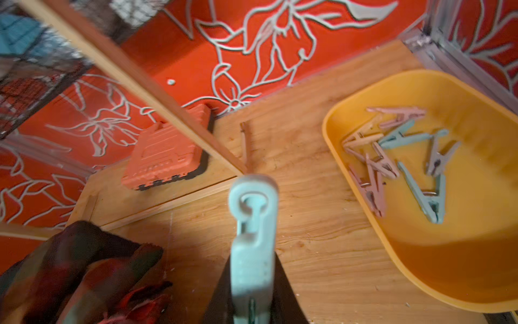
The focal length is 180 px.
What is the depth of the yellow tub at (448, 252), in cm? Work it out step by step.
True size ≈ 25.0 cm
Edges: (419, 69), (419, 288)
Size in the image = 288 − 69 = 219 px
Distance from the camera = focal length × true size / size in the image = 180 × 25.0 / 219 = 20.5 cm
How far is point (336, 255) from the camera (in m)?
0.248
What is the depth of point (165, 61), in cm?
43.6
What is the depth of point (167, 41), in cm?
40.1
